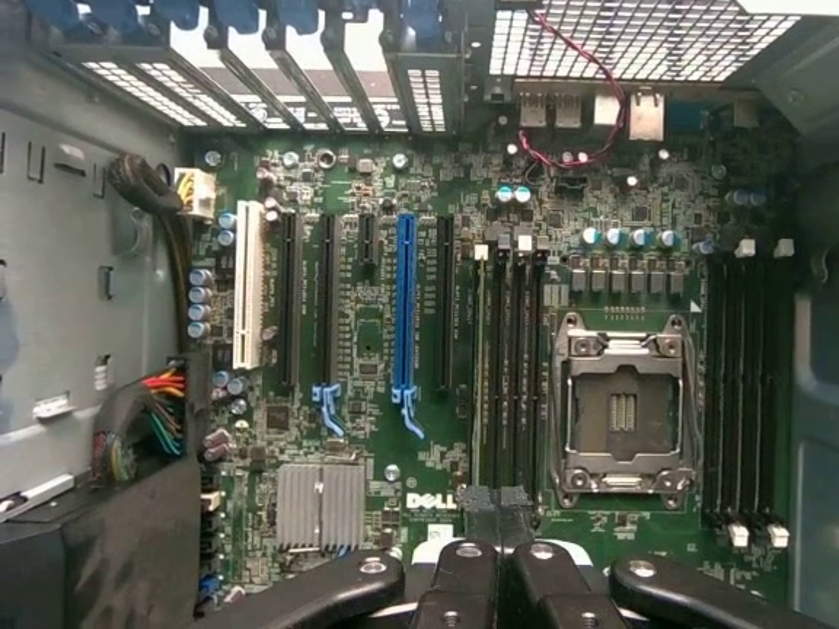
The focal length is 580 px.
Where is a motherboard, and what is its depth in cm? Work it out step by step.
Position in the image: (434, 319)
Edge pixels: (212, 351), (769, 359)
Size in pixels = sqrt((769 - 212)^2 + (359 - 351)^2) = 557 px
Actual size: about 29.7 cm
Distance = focal length * actual size / size in pixels = 580 * 29.7 / 557 = 30.9 cm
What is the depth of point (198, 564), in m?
0.281
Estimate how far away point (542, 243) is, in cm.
28.9
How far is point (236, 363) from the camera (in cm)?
29.2
